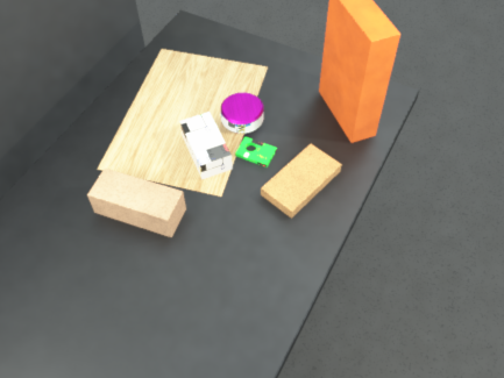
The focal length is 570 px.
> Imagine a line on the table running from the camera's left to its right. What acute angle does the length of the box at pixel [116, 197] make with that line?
about 20 degrees
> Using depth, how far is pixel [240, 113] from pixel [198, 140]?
about 10.6 cm
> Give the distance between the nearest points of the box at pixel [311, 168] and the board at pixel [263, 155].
about 3.3 cm
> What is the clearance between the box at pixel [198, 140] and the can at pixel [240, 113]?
about 2.3 cm
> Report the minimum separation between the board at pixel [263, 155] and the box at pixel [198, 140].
about 1.7 cm
